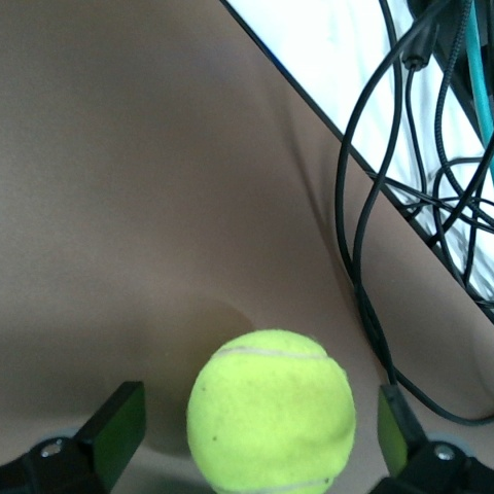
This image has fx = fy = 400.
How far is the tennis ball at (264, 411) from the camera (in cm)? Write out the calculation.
Real span ≈ 6.2 cm
Edges: (187, 411), (354, 411)
Span in the image = 354 - 187 = 167 px
Distance = focal length * real span / span in the image = 400 * 6.2 / 167 = 14.9 cm
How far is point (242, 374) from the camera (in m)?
0.142
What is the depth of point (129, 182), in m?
0.160
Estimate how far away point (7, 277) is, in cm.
13.6
